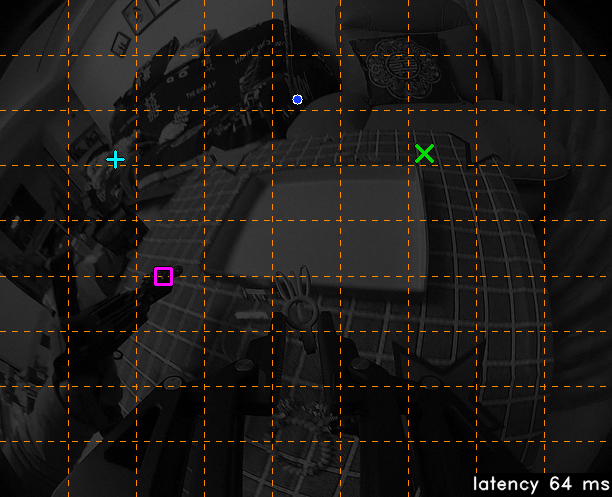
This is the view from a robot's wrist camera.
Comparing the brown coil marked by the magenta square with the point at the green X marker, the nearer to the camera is the brown coil marked by the magenta square.
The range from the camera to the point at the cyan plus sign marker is 173.4 cm.
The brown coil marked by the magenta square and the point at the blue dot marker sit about 91.6 cm from each other.
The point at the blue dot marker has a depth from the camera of 82.0 cm.
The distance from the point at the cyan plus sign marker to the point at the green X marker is 271.3 cm.
